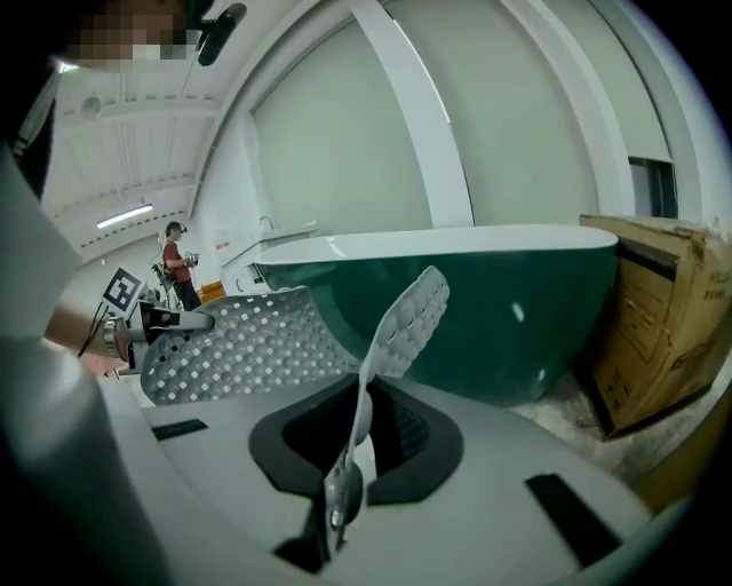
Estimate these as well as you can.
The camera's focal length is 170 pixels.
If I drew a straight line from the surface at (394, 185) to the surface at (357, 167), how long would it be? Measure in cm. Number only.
31.6
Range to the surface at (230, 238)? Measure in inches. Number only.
80.4
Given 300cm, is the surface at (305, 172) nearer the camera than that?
yes
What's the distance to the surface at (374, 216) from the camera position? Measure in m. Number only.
1.163
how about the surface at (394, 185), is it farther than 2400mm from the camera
no
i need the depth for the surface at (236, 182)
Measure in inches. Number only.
64.1
